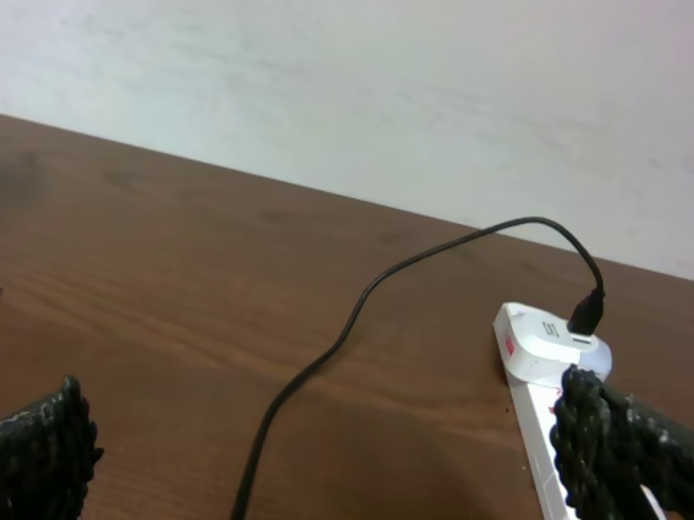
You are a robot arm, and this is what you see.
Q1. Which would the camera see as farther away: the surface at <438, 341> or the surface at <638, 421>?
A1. The surface at <438, 341>.

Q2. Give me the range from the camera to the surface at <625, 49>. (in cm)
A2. Roughly 51.6 cm.

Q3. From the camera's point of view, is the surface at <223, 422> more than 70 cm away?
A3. No.

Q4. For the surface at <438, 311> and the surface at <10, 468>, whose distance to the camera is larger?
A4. The surface at <438, 311>.

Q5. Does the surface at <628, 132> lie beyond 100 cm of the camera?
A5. No.

